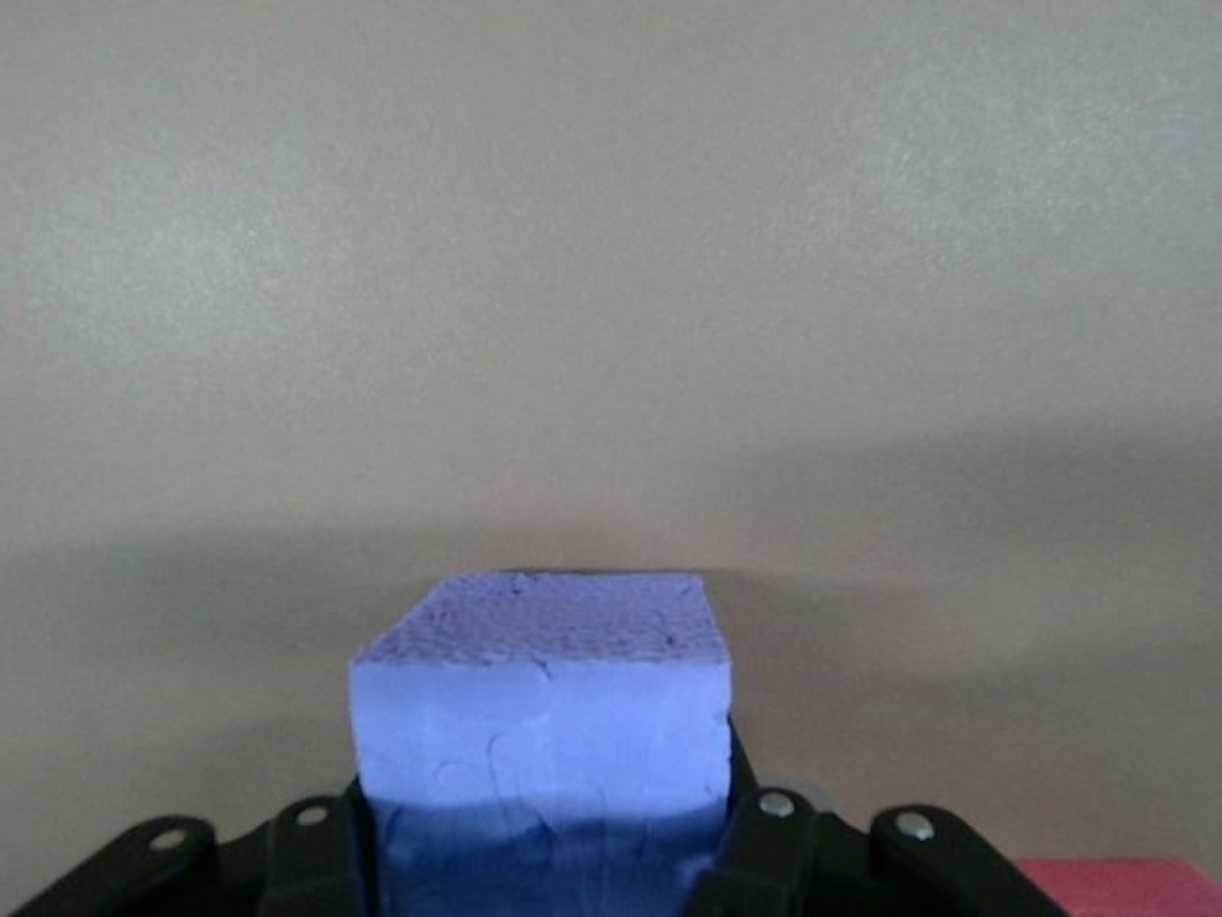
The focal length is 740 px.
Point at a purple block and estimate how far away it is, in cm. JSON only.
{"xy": [541, 726], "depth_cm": 11.3}
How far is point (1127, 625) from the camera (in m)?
0.180
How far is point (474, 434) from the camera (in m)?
0.183
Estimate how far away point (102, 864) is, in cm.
10.0
